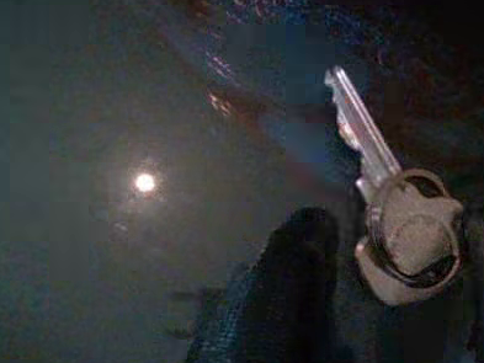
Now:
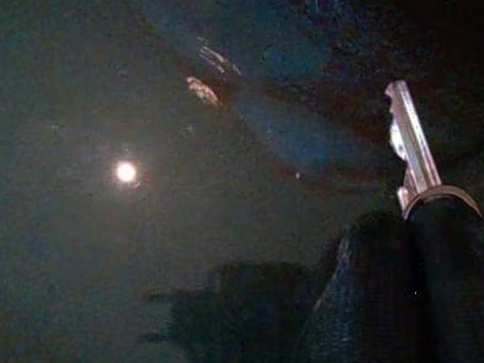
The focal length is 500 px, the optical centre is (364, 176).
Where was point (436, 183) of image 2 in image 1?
moved
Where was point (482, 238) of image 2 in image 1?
on the gripper
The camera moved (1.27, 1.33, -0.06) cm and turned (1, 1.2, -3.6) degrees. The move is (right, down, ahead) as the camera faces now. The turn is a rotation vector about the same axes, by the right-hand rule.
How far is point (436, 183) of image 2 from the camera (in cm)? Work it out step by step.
Match in image 1: it moved, so can't triangulate
Depth ≈ 10.6 cm
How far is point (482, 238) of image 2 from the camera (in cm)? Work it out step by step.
Match in image 1: it moves with the camera, so can't triangulate
Depth ≈ 7.9 cm
